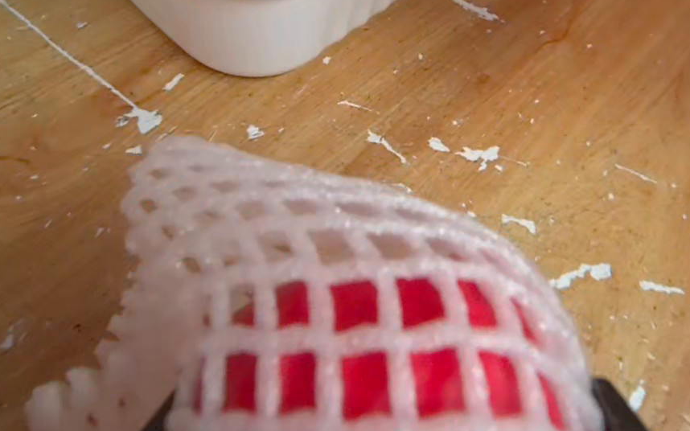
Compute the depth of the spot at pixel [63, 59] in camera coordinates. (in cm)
I'd estimate 24.0 cm.
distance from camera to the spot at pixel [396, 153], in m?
Close to 0.236 m.
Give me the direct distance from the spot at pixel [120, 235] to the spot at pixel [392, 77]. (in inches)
Just about 5.1 in.
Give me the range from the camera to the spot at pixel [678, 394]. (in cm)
Depth: 20.3 cm.
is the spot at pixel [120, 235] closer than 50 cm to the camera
yes
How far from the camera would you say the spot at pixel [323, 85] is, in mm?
About 247 mm.
